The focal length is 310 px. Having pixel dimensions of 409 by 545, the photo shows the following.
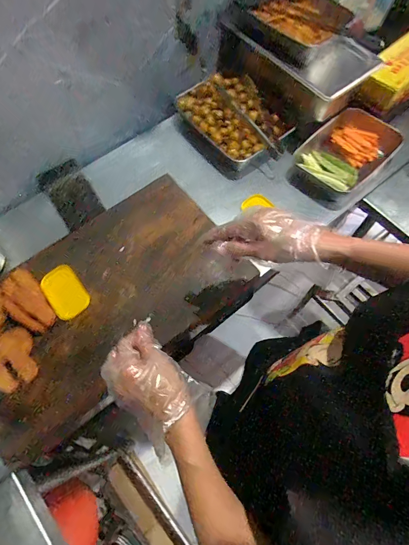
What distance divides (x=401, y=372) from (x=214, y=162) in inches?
24.60

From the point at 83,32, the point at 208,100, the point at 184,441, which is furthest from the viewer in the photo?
the point at 208,100

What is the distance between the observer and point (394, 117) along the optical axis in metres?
0.768

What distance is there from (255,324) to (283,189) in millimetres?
826

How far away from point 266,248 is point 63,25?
519 millimetres

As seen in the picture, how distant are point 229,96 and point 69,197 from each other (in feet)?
1.441

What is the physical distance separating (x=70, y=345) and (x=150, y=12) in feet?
2.166

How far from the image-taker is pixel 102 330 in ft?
1.793

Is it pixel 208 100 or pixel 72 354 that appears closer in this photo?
pixel 72 354

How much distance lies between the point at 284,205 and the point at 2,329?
2.016 ft

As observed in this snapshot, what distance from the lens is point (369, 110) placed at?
72.0 cm

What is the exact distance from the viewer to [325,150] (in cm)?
70.5

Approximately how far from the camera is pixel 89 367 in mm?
526

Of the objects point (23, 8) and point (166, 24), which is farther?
point (166, 24)

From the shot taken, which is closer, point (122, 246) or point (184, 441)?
point (184, 441)

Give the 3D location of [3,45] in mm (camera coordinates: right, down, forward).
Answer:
(-320, -362, 488)

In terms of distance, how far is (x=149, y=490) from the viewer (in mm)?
1091

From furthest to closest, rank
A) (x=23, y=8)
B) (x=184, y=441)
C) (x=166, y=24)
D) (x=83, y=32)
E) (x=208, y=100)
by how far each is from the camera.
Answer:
(x=208, y=100), (x=166, y=24), (x=83, y=32), (x=23, y=8), (x=184, y=441)

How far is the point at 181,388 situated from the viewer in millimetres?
364

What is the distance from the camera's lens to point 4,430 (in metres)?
0.484

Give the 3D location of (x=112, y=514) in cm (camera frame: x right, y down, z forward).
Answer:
(-29.4, 77.1, 97.4)

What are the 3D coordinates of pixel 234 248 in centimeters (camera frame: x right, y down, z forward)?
(3.8, -3.1, 39.7)

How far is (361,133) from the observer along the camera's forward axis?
709 mm
